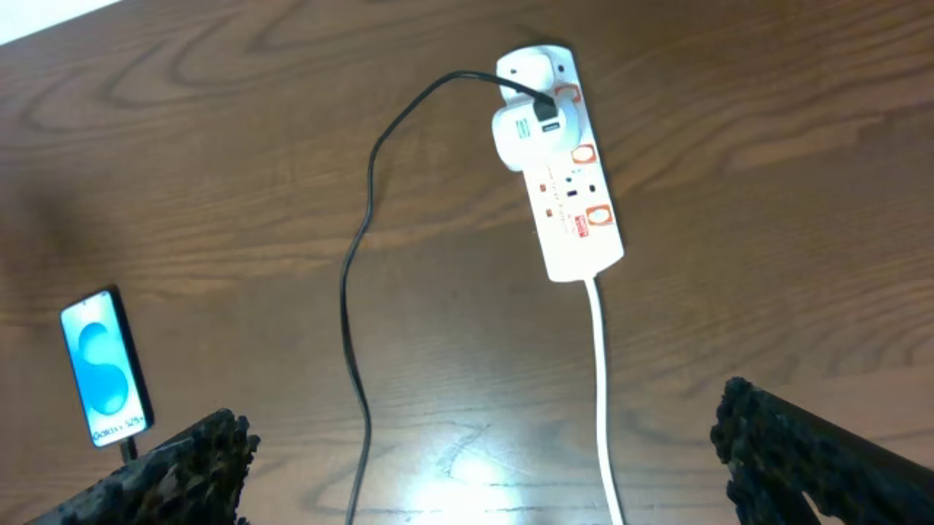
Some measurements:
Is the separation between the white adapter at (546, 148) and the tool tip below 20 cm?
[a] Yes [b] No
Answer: b
